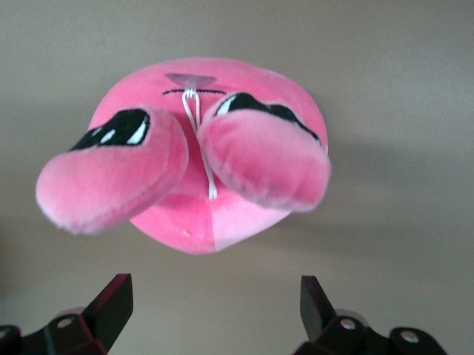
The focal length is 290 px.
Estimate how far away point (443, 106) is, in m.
0.274
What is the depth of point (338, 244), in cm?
31.9
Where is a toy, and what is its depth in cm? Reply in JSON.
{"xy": [201, 181], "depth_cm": 14.2}
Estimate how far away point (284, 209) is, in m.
0.107
